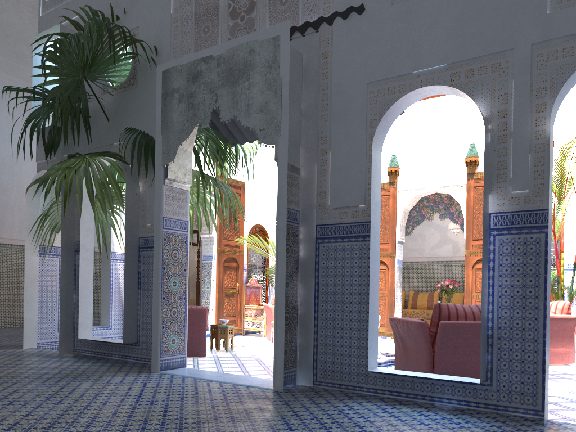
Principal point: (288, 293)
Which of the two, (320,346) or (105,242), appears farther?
(105,242)

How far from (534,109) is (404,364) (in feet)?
6.71

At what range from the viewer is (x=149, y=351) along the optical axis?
14.1 ft

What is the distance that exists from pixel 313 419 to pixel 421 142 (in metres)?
6.30

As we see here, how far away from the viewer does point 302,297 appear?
3.44 meters

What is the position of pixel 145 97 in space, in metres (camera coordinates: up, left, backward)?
(1.73, 1.25, -4.33)

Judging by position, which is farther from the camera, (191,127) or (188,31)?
(188,31)

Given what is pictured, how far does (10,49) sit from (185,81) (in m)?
5.90

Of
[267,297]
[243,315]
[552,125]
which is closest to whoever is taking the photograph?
[552,125]

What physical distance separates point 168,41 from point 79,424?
332 cm

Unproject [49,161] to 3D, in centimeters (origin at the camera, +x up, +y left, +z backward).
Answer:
(139, 251, -517)

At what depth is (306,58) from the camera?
3.44m

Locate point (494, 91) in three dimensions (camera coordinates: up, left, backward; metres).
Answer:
(1.13, -1.15, -2.74)

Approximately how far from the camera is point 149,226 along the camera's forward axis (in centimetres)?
431

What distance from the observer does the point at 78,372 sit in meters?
3.76

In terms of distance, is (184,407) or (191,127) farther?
(191,127)

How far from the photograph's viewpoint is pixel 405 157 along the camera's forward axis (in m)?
7.82

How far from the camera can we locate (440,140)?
7519mm

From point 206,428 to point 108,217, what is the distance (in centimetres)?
423

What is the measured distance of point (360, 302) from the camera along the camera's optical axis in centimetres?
318

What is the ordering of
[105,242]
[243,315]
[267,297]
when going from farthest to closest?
[267,297] > [243,315] > [105,242]

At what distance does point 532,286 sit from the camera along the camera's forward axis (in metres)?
2.63

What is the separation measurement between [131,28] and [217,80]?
158 centimetres
